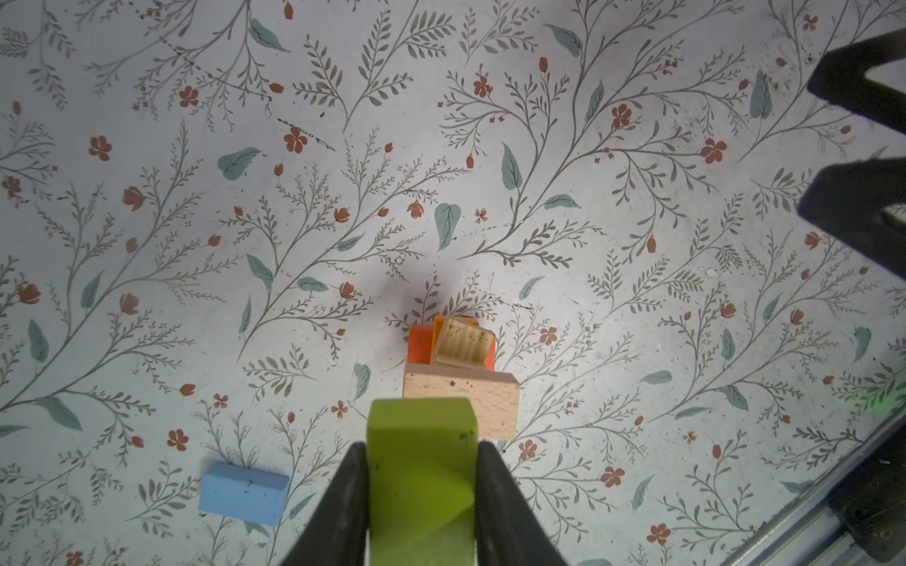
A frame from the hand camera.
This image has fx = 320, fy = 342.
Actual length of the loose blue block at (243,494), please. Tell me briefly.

I'd say 6.3 centimetres.

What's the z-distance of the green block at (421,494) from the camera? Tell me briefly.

Its depth is about 8.6 centimetres.

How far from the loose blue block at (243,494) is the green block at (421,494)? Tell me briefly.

22.9 centimetres

